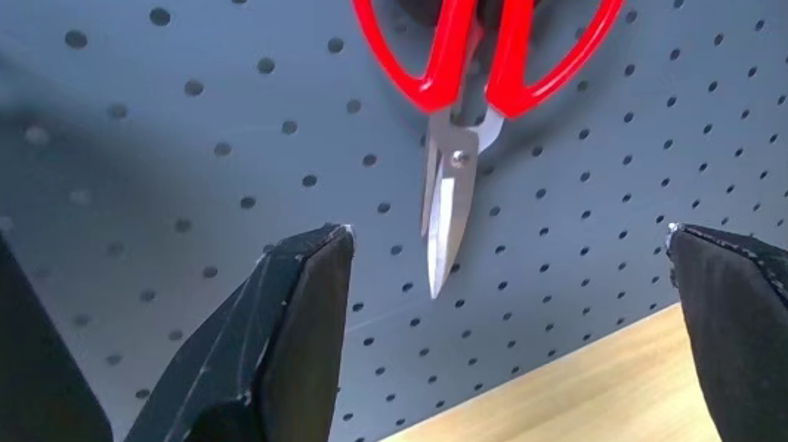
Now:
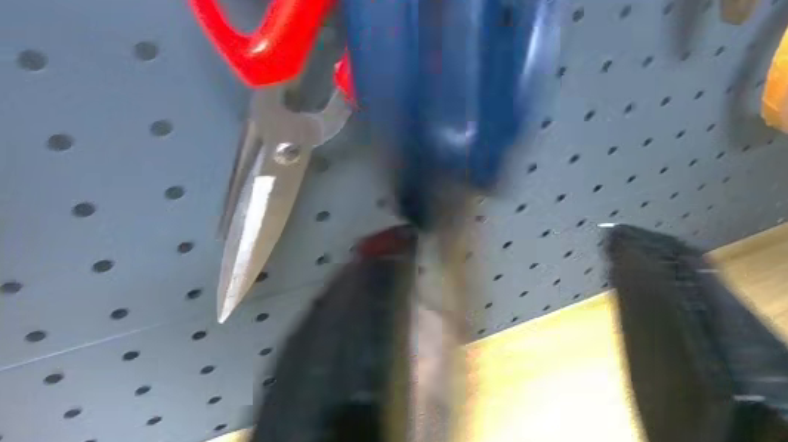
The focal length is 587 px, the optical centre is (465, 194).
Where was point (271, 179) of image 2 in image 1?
[452, 180]
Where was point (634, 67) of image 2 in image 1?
[747, 33]
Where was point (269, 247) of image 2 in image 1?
[458, 239]
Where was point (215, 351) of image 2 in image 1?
[428, 335]
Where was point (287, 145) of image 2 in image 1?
[459, 153]
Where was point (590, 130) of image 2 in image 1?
[716, 100]
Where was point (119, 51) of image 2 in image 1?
[337, 109]
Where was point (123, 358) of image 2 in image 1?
[364, 343]
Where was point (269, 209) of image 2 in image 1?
[454, 206]
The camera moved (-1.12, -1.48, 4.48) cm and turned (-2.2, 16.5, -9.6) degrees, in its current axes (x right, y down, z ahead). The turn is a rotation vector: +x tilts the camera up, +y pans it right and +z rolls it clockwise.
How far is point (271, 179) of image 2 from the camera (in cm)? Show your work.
Match in image 1: (452, 180)
Lens distortion: small
Corrected for the turn = (452, 180) rotated by (2.2, -16.5, 9.6) degrees = (282, 139)
Parallax in y = 139 - 179 = -40 px
Pixels from centre = 139 - 194 = -55 px
Depth = (focal length × move down - pixels from centre × move ahead) / parallax = (587 × (-1.48) - (-55) × 4.48) / (-40) = (-868.76 - (-246.4)) / (-40) = -622.36 / (-40) = 15.6 cm
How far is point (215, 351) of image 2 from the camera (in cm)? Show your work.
Match in image 1: (428, 335)
Lens distortion: small
Corrected for the turn = (428, 335) rotated by (2.2, -16.5, 9.6) degrees = (229, 297)
Parallax in y = 297 - 351 = -54 px
Pixels from centre = 297 - 194 = 103 px
Depth = (focal length × move down - pixels from centre × move ahead) / parallax = (587 × (-1.48) - 103 × 4.48) / (-54) = (-868.76 - 461.44) / (-54) = -1330.2 / (-54) = 24.6 cm
